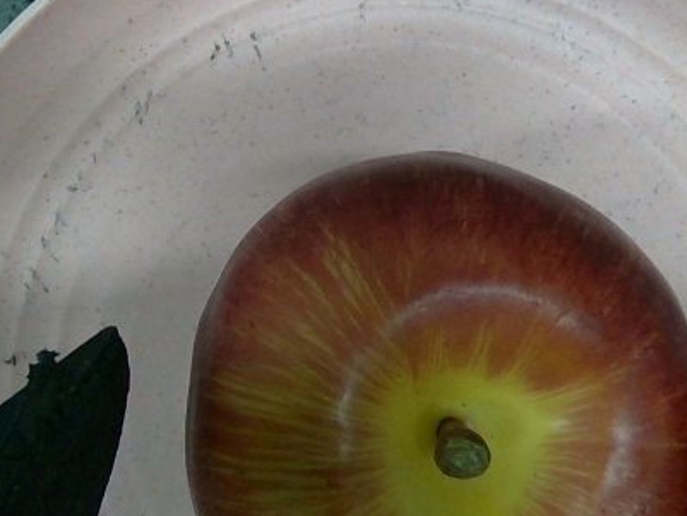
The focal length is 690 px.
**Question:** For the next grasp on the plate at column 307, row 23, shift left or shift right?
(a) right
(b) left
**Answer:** b

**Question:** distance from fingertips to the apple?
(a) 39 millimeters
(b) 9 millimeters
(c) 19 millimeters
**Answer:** c

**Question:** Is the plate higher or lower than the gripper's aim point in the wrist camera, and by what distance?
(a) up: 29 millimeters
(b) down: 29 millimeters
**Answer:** a

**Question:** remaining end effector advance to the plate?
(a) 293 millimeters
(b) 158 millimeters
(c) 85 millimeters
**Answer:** c

